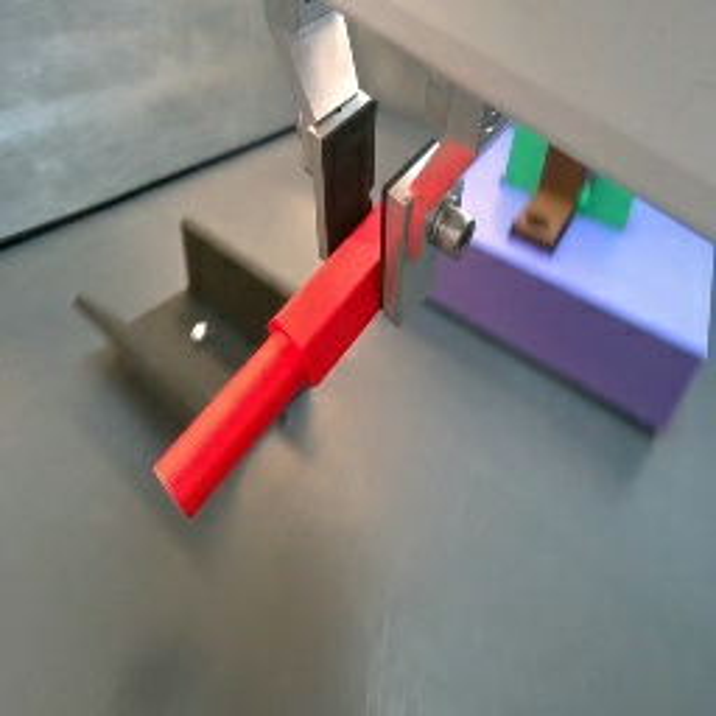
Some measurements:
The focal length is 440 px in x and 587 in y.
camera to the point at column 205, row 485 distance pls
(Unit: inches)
Around 5.3 in
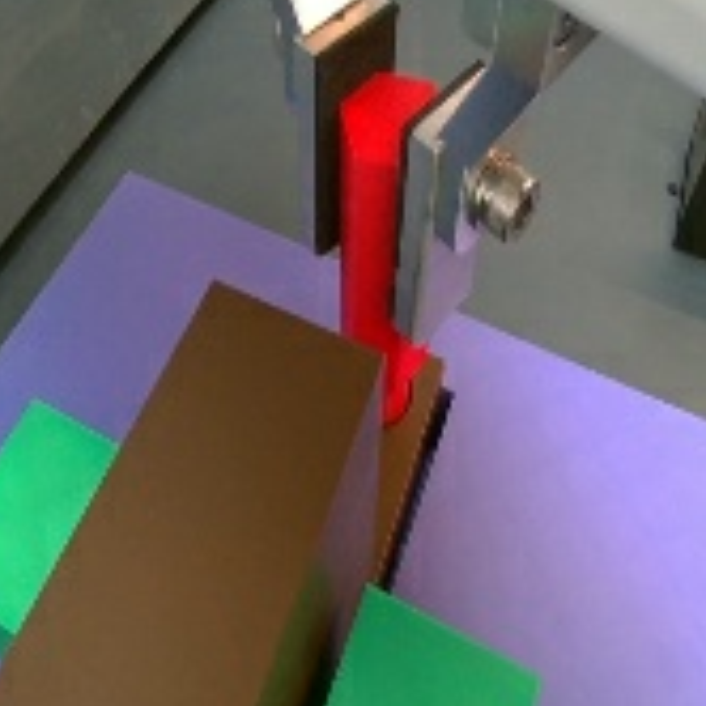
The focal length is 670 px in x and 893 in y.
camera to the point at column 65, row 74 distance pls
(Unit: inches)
Around 12.8 in
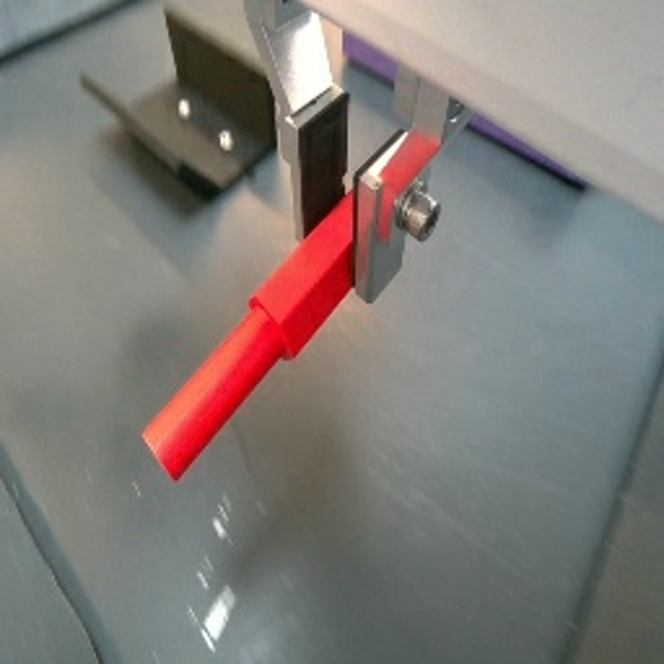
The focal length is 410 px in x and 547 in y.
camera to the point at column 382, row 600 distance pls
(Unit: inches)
Around 6.8 in
